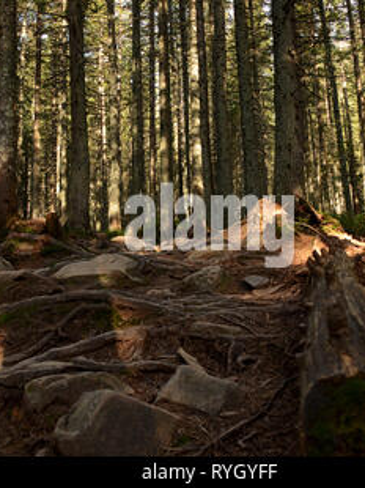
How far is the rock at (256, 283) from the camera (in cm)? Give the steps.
Endpoints: (242, 281), (270, 281)
Physical size: about 39.4 cm
Size in pixels = 270 - 242 = 28 px
Focal length: about 410 px
Distance = focal length * physical size / size in pixels = 410 * 39.4 / 28 = 576.9 cm
